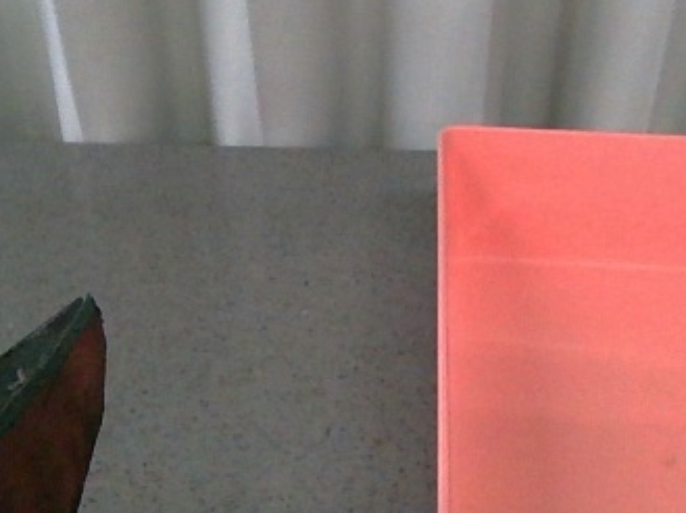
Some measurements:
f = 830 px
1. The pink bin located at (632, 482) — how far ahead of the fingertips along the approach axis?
roughly 203 millimeters
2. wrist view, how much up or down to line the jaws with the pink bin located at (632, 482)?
down: 294 millimeters
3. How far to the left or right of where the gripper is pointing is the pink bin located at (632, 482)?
right: 127 millimeters
